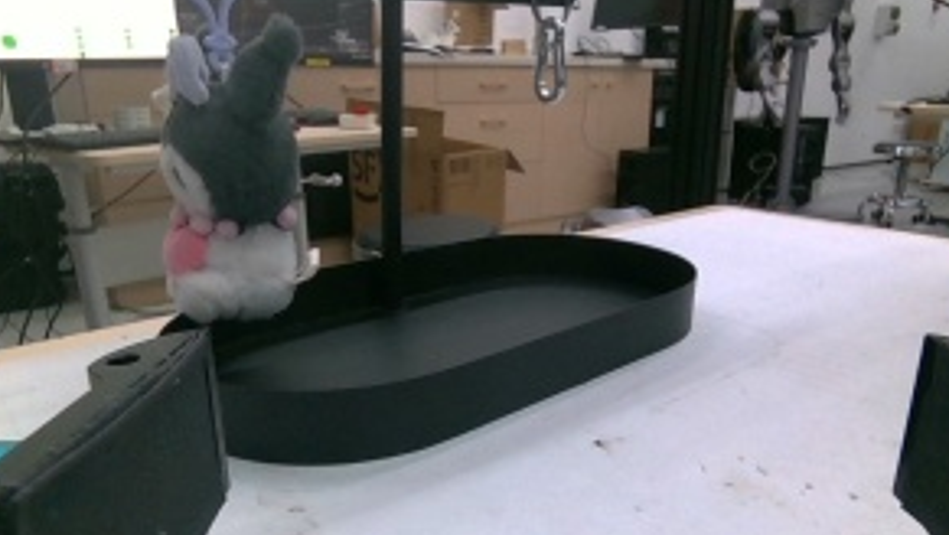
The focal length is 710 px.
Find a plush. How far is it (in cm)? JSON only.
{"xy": [236, 239], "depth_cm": 30.4}
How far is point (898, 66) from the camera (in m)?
4.16
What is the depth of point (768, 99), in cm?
350.6
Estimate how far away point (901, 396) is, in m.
0.31
